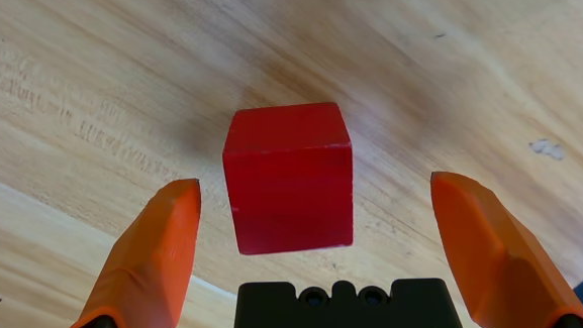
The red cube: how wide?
0.039 m
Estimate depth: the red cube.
0.123 m
